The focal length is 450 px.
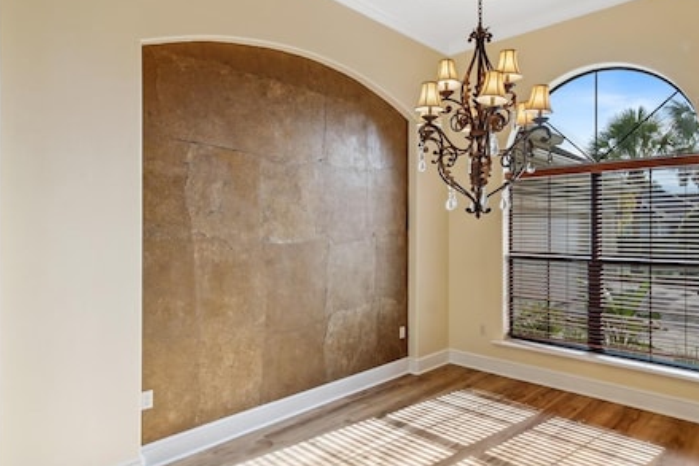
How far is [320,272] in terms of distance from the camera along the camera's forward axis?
3.90 metres

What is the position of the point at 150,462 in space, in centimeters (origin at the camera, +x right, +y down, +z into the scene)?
(-120, 140, 297)

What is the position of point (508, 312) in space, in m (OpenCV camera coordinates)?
(1.65, 0.82, 4.51)

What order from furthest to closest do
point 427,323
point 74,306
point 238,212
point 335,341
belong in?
1. point 427,323
2. point 335,341
3. point 238,212
4. point 74,306

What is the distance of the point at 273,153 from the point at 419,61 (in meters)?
2.04

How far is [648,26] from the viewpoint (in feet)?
11.1

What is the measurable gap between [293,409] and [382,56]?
3.19m

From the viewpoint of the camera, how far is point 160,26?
9.37ft

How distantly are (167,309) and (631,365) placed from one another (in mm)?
3572

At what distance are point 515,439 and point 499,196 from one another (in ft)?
7.73

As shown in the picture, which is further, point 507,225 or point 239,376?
point 507,225

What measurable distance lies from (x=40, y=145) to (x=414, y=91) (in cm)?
320

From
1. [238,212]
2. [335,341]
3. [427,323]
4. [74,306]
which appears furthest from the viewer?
[427,323]

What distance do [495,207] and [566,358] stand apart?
1581 millimetres

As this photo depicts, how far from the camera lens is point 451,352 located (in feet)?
16.1

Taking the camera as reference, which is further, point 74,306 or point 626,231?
point 626,231

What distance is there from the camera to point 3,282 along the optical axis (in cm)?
241

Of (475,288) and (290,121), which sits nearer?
(290,121)

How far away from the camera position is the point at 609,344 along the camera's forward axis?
3801mm

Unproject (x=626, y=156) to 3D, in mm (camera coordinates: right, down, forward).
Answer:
(2401, -660, 3643)

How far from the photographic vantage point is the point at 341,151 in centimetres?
401

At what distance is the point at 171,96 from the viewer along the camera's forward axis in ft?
9.89

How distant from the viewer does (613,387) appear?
12.0ft
